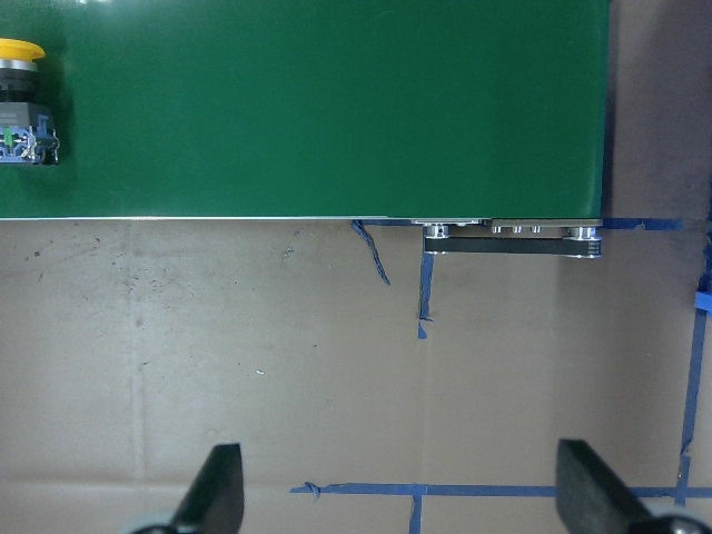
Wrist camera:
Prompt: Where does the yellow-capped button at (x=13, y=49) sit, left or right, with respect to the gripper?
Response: left

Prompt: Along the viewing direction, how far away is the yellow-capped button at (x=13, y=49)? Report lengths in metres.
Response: 0.331 m

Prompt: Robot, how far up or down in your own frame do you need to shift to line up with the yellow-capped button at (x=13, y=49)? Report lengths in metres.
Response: up 0.178 m

